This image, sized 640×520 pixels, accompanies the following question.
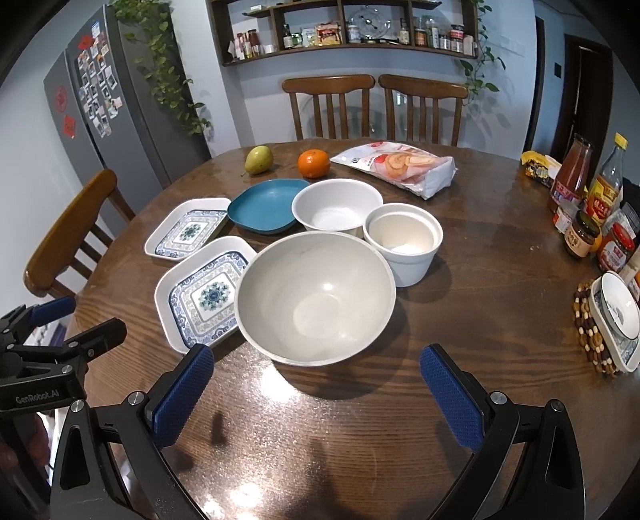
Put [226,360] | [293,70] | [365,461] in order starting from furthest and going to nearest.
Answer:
[293,70], [226,360], [365,461]

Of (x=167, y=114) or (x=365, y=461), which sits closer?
(x=365, y=461)

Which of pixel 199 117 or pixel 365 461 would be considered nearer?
pixel 365 461

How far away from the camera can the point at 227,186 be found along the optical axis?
1.566ft

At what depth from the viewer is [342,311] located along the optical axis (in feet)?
0.81

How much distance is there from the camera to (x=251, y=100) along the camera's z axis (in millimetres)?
1170

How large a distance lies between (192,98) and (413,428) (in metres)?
1.63

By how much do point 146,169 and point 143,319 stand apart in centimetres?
109.6

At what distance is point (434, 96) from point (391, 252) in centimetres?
113.3

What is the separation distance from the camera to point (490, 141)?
1.05 m

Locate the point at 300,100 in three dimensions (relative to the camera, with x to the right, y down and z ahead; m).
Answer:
(-0.094, -0.934, 1.092)

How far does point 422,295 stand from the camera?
258 mm

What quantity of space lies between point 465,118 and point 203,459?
1634 mm

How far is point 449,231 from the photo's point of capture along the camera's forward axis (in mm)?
317

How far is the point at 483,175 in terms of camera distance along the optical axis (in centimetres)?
41.8

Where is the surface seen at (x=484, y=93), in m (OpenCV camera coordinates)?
(0.908, -0.985, 0.834)

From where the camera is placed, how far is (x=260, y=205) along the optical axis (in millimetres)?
396

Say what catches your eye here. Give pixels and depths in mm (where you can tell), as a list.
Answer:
- beaded trivet [588,331]
- small white cup-like bowl [404,242]: 287 mm
- blue dish [265,206]: 394 mm
- large grey-white bowl [315,296]: 262 mm
